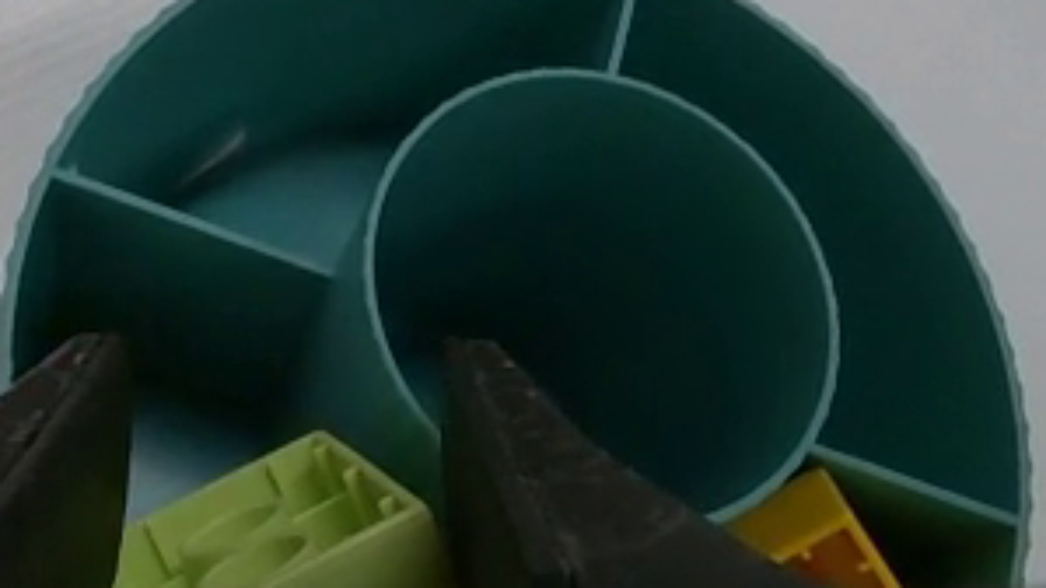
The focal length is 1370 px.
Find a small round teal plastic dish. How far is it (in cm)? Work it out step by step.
Location: (620, 225)
Edges: (37, 189), (984, 282)
Size in pixels = √((984 − 37)² + (282 − 189)²) = 952 px
Actual size ≈ 14.4 cm
Distance from the camera = focal length × actual size ÷ size in pixels = 1370 × 14.4 ÷ 952 = 20.7 cm
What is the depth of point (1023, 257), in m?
0.331
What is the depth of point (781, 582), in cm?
7.9
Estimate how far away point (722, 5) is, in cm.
22.5
